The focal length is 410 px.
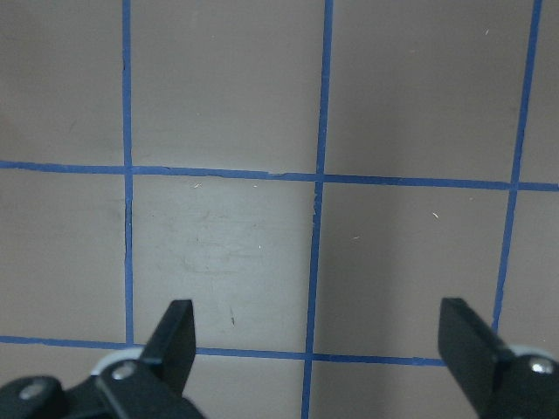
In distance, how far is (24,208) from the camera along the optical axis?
52.0 centimetres

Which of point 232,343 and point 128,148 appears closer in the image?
point 128,148

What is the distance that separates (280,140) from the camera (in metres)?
0.500

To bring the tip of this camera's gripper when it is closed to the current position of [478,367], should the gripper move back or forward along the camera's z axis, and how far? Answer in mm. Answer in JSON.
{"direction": "back", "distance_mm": 45}

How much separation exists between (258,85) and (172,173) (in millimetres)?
151

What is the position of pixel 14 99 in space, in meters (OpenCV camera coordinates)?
(-0.335, -0.133, 0.500)

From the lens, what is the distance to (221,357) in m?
0.545

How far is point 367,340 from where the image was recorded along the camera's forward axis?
53.7cm

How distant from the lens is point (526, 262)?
20.35 inches

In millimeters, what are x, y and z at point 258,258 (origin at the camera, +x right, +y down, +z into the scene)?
(-35, 65, 523)

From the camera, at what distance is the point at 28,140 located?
1.663ft

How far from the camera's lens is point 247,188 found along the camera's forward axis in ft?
1.673

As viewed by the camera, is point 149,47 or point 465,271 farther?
point 465,271

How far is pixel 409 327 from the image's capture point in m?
0.533

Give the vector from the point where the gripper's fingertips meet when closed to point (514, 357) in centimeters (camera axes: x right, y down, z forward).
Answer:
(4.8, 0.0, -5.3)

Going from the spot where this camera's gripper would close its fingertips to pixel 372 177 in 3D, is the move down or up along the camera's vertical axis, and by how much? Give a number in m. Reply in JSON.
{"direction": "up", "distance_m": 0.076}

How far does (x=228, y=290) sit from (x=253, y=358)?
0.100 metres

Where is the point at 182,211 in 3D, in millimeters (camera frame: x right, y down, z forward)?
(-132, 4, 516)

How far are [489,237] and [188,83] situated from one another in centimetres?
41.9

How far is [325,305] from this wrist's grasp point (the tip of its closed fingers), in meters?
0.384

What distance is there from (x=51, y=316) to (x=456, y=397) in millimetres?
552

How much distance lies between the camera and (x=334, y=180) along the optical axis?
19.92 inches

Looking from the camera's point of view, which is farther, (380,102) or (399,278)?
(399,278)

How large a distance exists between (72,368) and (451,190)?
550 mm

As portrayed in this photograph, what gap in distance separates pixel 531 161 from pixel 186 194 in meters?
0.427
